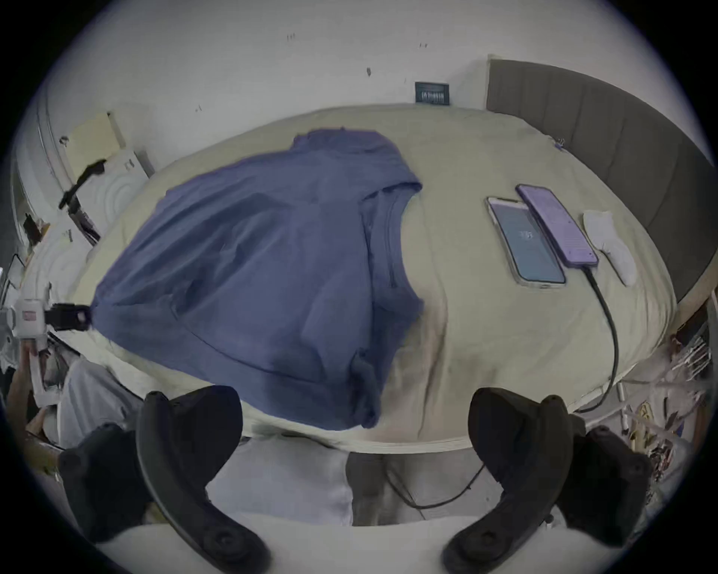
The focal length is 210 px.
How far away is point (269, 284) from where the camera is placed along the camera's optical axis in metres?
0.198

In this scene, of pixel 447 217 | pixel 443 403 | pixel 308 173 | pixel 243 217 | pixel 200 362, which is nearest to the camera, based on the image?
pixel 443 403

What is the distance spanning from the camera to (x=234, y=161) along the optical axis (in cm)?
35.9

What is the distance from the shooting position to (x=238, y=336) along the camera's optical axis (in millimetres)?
174

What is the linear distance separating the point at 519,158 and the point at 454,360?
428 millimetres

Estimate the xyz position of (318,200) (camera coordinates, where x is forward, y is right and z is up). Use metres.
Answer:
(0.249, -0.051, 0.109)

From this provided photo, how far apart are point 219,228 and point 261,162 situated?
14.8 cm

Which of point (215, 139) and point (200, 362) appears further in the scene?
point (215, 139)

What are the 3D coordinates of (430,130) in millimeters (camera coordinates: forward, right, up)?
(367, 157, 343)

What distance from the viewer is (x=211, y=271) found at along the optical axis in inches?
8.21

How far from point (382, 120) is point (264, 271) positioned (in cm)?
48.0

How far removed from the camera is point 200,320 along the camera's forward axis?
0.183 metres

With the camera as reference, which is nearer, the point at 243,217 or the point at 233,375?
the point at 233,375

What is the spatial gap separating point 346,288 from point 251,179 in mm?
242

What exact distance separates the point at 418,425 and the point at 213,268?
261 mm

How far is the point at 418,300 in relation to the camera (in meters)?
0.181

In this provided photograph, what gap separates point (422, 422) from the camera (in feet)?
0.458

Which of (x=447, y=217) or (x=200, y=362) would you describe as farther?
(x=447, y=217)

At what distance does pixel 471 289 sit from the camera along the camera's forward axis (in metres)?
0.176

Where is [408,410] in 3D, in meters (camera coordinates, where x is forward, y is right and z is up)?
(0.145, 0.039, -0.096)

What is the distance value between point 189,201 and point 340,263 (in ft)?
1.007

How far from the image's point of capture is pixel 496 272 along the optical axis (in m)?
0.179

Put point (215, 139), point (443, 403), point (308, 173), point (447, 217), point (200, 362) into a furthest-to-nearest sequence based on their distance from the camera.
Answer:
point (215, 139)
point (308, 173)
point (447, 217)
point (200, 362)
point (443, 403)
